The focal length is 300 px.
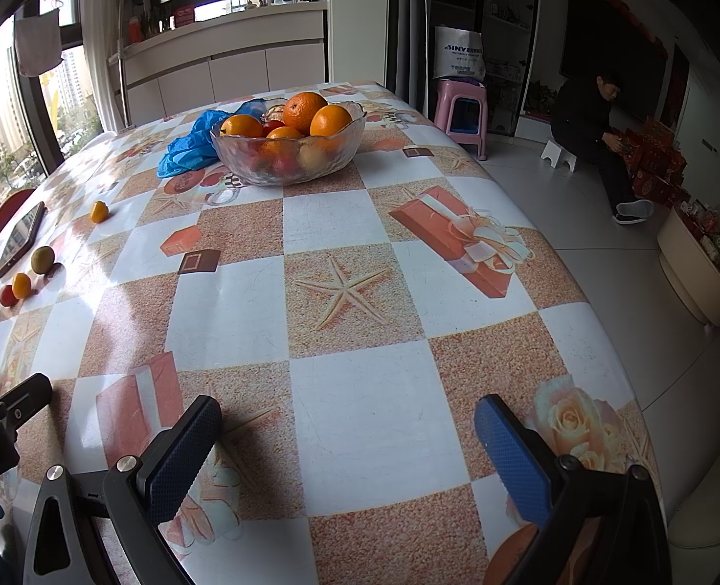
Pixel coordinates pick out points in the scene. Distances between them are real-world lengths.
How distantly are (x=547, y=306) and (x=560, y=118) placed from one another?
193.9 centimetres

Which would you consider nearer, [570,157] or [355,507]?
[355,507]

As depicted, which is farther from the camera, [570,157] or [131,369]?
[570,157]

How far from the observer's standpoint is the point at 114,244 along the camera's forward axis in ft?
0.576

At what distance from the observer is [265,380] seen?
0.382 feet

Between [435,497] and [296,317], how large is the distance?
3.86 inches

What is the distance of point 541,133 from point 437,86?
1.118 m

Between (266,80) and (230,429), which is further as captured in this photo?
(266,80)

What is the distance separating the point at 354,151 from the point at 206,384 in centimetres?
19.2

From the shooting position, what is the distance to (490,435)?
3.60 inches

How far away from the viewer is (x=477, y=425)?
0.336 ft

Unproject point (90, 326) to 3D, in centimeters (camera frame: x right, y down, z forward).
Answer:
(-16.2, 1.7, 12.6)

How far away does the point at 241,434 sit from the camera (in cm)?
10.1

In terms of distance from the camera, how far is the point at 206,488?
0.277ft

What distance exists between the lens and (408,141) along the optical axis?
0.269 metres

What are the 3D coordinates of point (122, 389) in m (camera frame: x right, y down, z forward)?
(-0.113, 0.044, 0.105)

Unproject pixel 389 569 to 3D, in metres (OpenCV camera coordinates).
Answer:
(0.012, 0.093, 0.069)

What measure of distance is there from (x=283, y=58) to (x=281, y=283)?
4.984 ft

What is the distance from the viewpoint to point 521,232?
0.587ft

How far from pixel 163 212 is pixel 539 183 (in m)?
1.859

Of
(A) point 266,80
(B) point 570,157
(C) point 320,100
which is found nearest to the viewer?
(C) point 320,100

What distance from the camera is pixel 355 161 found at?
244 millimetres

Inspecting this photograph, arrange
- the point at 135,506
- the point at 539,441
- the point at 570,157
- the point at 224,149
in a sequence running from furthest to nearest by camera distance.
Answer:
the point at 570,157, the point at 224,149, the point at 539,441, the point at 135,506
